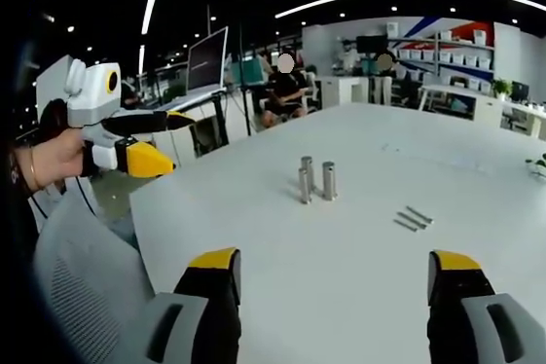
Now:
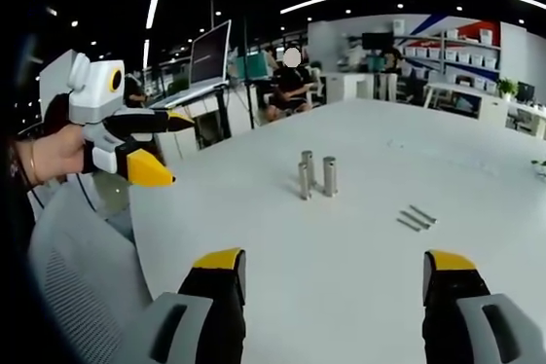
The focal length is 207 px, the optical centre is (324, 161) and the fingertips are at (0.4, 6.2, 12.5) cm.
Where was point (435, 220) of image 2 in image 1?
[431, 220]
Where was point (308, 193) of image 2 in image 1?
[308, 197]
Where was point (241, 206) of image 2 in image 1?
[242, 211]
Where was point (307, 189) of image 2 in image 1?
[307, 193]
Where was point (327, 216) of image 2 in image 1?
[326, 219]
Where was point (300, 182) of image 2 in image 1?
[300, 187]
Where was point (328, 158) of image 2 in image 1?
[327, 163]
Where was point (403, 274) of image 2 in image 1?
[402, 273]
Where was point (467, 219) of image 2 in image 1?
[463, 219]
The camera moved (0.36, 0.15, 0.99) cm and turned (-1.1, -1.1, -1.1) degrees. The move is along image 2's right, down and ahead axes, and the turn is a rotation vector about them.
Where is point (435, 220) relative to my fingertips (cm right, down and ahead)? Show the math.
In image 1: (431, 220)
Lens distortion: too large to triangulate
Depth by eye: about 26.4 cm
Right of the camera: about 16.4 cm
Down from the camera: about 8.7 cm
Offset = (right, down, depth) - fingertips = (16.4, 8.7, 26.4) - (0.4, 6.2, 12.5) = (16.0, 2.5, 13.9) cm
If I closed now, would that point be between the fingertips? no
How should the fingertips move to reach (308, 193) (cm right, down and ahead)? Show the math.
In image 1: (308, 197)
Lens distortion: small
With the camera's turn undone = (308, 197) rotated by (1.1, 1.1, 1.1) degrees = (311, 193)
Shift in x = 311 - 308 = 3 px, too small to triangulate
Depth by eye: about 33.2 cm
Right of the camera = (x - centre x) * depth / focal length = (308 - 324) * 33.2 / 207 = -2.6 cm
Down from the camera = (y - centre y) * depth / focal length = (193 - 161) * 33.2 / 207 = 5.1 cm
Offset = (right, down, depth) - fingertips = (-2.6, 5.1, 33.2) - (0.4, 6.2, 12.5) = (-3.0, -1.1, 20.7) cm
If I closed now, would that point be between the fingertips? no
